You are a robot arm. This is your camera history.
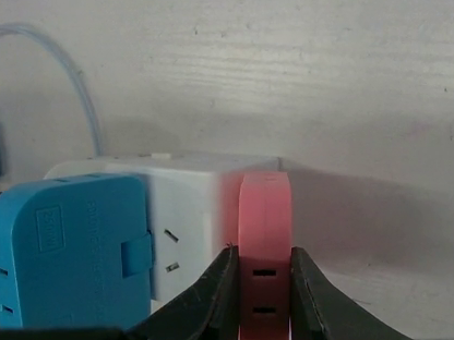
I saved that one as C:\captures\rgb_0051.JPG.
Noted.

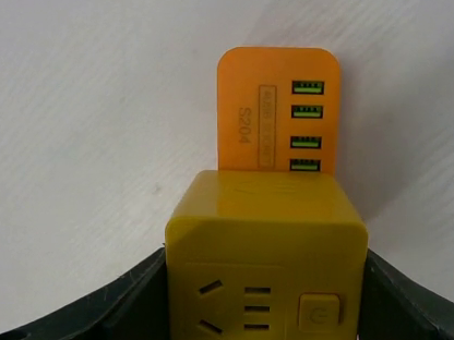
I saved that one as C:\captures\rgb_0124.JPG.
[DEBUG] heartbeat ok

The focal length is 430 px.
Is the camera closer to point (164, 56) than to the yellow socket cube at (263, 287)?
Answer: no
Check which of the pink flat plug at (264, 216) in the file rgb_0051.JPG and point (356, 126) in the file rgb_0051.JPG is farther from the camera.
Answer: Point (356, 126) in the file rgb_0051.JPG sits farther back.
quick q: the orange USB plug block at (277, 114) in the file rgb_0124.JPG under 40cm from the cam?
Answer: yes
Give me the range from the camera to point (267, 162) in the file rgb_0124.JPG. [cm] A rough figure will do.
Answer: Looks like 17cm.
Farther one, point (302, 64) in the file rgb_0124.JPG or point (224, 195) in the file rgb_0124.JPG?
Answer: The more distant is point (302, 64) in the file rgb_0124.JPG.
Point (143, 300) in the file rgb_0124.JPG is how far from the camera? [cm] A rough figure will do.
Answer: Its depth is about 11cm.
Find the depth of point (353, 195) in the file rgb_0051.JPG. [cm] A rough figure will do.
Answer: That's 19cm.
